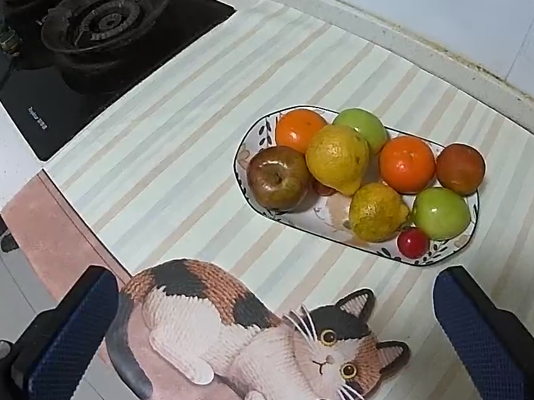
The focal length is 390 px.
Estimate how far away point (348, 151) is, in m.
0.352
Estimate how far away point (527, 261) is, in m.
0.362
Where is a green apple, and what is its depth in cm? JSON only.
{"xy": [440, 212], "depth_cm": 35.0}
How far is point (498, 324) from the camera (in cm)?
7.7
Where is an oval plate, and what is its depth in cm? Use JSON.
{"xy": [318, 215], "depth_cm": 40.6}
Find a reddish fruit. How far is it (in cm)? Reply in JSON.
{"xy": [412, 243], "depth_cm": 34.8}
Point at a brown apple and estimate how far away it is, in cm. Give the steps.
Position in the image: (276, 172)
Endpoints: (268, 148), (289, 209)
Span in the image = sqrt((289 - 268)^2 + (209 - 148)^2) = 65 px
Physical span: about 6.4 cm
Distance from the camera = focal length * physical span / span in the image = 390 * 6.4 / 65 = 38.4 cm
